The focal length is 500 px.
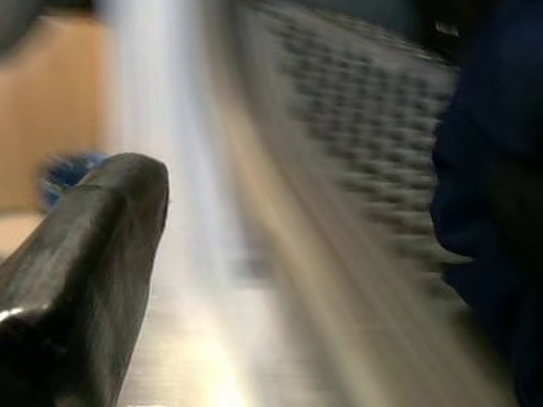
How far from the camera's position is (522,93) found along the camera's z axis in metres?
0.09

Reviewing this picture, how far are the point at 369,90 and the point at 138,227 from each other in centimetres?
14.4

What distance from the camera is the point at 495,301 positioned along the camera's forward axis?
0.382 feet

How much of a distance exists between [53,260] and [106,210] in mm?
12

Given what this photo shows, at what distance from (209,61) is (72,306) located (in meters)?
0.14

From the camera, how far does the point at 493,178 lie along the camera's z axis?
9.9cm

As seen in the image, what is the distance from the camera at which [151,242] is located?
0.09 meters

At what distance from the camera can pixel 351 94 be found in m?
0.20

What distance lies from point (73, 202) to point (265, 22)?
0.14m

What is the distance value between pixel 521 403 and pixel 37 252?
94mm

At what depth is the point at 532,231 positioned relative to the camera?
0.09 metres

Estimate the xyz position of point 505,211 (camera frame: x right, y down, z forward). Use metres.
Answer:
(0.044, 0.001, 0.094)

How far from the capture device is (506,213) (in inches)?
3.69

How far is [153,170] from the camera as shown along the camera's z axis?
94mm

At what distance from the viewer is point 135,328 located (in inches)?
3.50

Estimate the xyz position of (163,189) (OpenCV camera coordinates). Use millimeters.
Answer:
(-21, -3, 97)

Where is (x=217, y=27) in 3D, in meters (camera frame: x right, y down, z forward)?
(-0.020, -0.065, 0.181)
